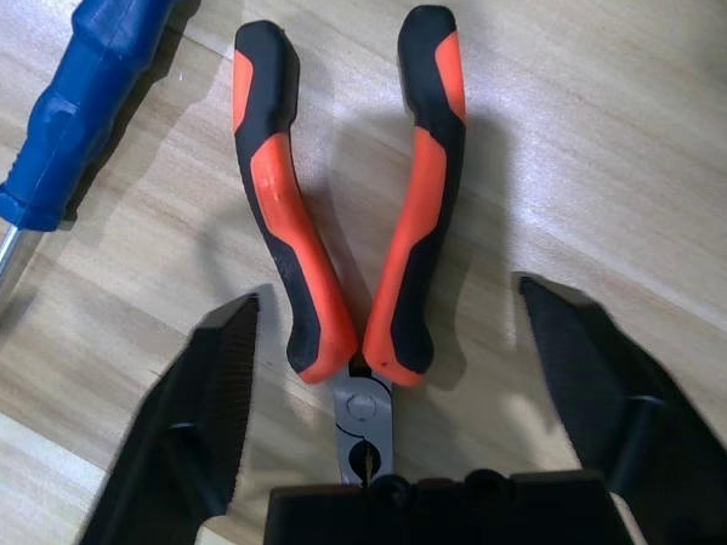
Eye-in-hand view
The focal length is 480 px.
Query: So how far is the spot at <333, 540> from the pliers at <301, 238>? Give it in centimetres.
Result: About 7.6 cm
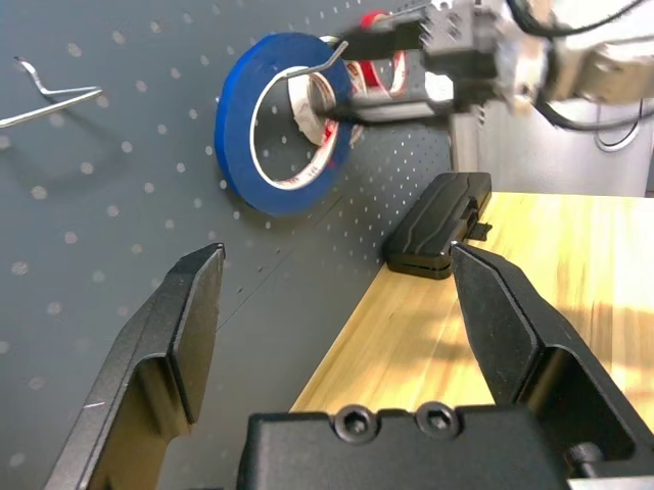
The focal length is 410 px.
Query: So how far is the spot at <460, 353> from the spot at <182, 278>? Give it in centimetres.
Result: About 33.7 cm
